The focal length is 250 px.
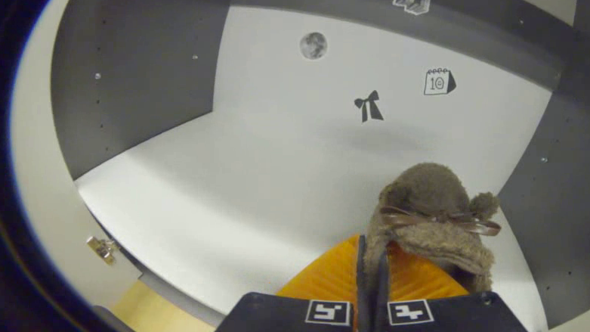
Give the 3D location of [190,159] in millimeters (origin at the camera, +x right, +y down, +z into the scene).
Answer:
(-137, -6, 294)

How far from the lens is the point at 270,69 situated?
1.051ft

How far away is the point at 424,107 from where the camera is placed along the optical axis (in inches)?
10.29

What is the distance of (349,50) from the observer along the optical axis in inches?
10.30

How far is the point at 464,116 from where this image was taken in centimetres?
24.3

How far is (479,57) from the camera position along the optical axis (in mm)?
194

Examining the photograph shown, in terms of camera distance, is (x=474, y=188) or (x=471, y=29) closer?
(x=471, y=29)

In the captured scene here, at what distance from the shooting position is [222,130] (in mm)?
375

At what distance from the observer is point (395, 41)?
0.232m

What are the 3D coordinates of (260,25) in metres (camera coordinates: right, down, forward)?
(-0.064, -0.216, 0.287)

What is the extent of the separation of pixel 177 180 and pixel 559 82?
0.490 meters

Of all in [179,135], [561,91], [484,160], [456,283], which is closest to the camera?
[456,283]

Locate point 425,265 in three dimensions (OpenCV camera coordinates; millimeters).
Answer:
(59, 59, 98)

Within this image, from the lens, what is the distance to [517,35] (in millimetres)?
152

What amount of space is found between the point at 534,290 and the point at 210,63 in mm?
534

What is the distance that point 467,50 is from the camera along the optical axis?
197 millimetres

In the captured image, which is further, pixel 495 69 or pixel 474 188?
pixel 474 188

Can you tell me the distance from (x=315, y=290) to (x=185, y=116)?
33.5 cm

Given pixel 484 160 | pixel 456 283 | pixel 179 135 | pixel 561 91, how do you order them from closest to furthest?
pixel 456 283
pixel 561 91
pixel 484 160
pixel 179 135

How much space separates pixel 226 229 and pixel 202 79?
25.7 cm

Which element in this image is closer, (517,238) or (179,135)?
(517,238)

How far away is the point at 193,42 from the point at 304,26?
0.157m

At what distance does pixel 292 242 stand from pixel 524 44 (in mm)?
362
